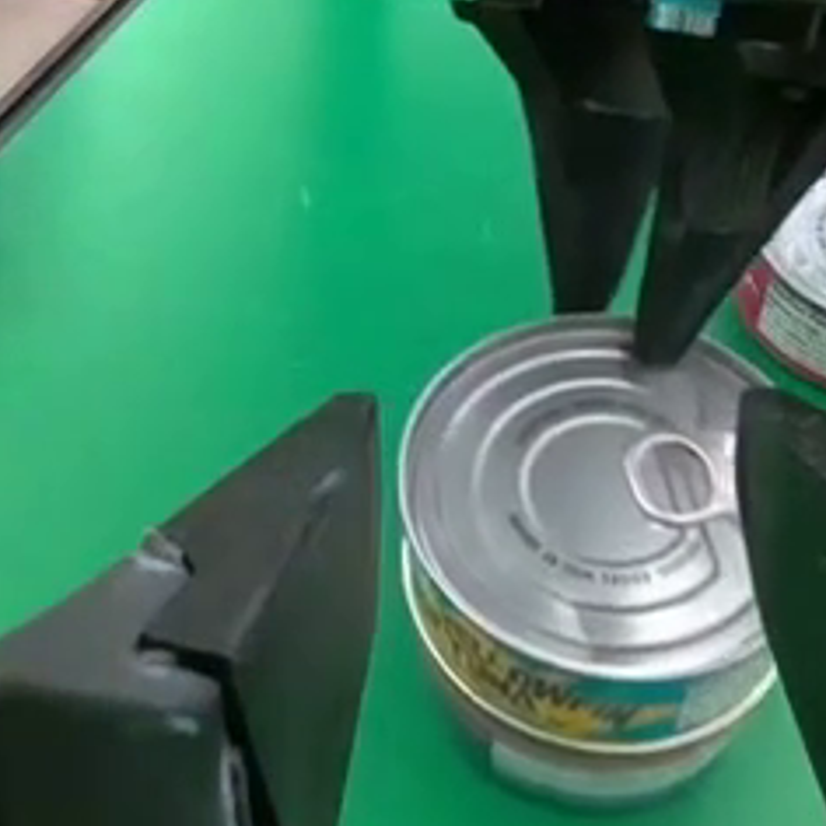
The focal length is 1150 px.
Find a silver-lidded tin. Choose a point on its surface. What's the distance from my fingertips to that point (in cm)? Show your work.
Where the fingertips would meet: at (550, 447), depth ≈ 10.9 cm
Silver-lidded tin: at (565, 453), depth ≈ 22.8 cm
Forward = object depth - fingertip depth = 22.8 - 10.9 = 11.9 cm
Right of the fingertips ≈ 1.5 cm
Down from the fingertips ≈ 2.1 cm
Distance = √(forward² + right² + down²) = √(11.9² + 1.5² + 2.1²) = 12.2 cm
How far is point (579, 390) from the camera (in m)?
0.238
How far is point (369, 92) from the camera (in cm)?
44.8
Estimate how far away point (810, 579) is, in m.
0.089
